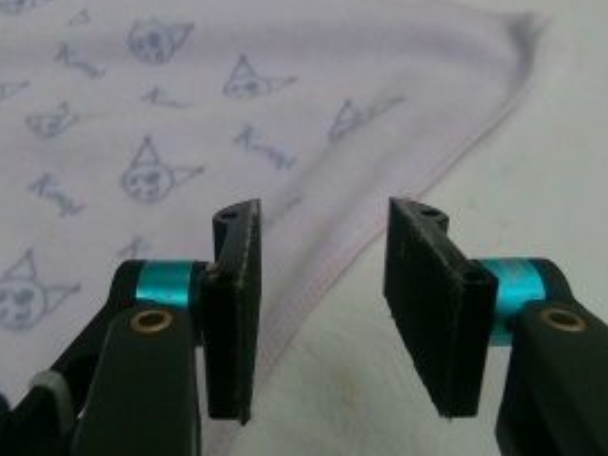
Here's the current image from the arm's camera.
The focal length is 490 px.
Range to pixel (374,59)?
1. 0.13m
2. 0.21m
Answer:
2
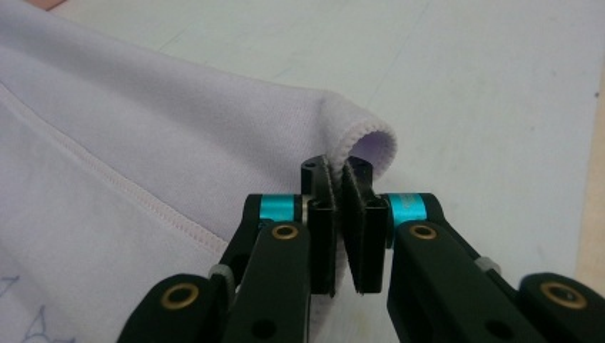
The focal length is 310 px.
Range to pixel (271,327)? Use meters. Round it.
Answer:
0.05m
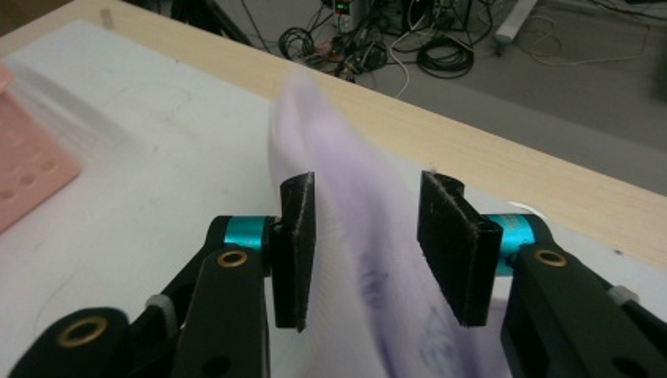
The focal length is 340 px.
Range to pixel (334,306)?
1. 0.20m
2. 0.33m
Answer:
1
